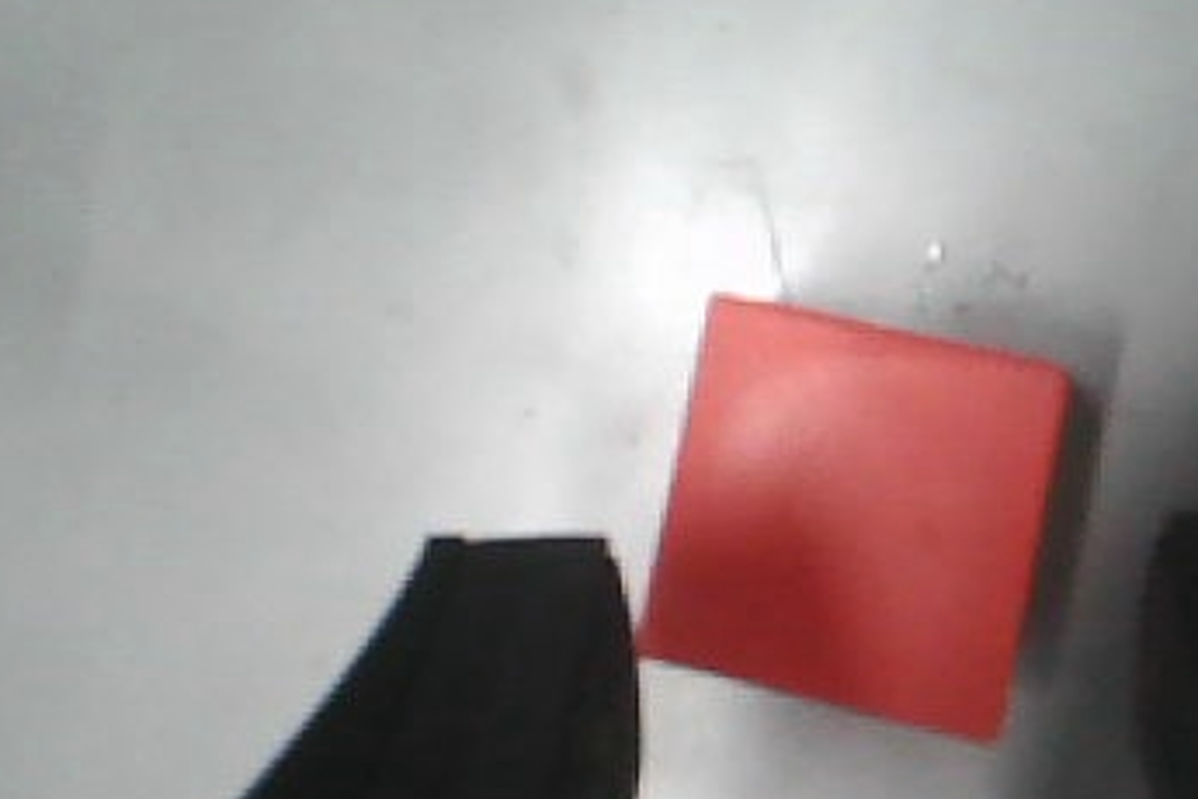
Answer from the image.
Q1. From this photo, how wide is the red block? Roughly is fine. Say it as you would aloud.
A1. thirty-four millimetres

